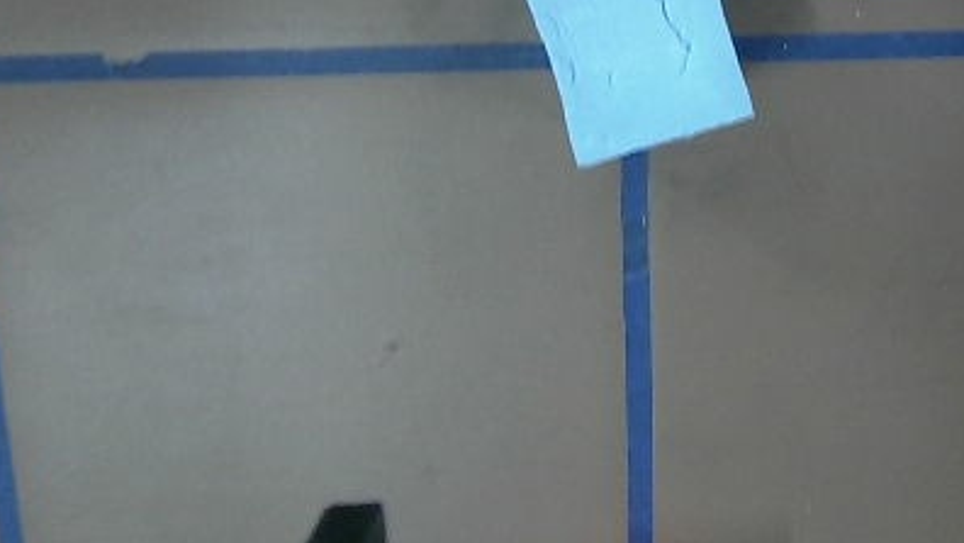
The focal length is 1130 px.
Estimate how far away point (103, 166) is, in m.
0.410
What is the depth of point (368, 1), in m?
0.402
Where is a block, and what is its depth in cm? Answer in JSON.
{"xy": [631, 23], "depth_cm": 34.9}
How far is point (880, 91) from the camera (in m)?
0.415
